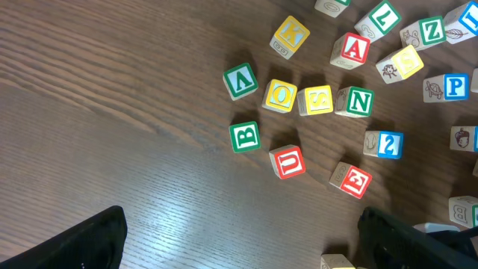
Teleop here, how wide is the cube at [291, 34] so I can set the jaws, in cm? 3.9
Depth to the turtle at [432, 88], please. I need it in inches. 11.6
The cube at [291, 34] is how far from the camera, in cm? 26.4
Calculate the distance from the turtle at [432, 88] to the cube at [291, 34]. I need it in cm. 18.9
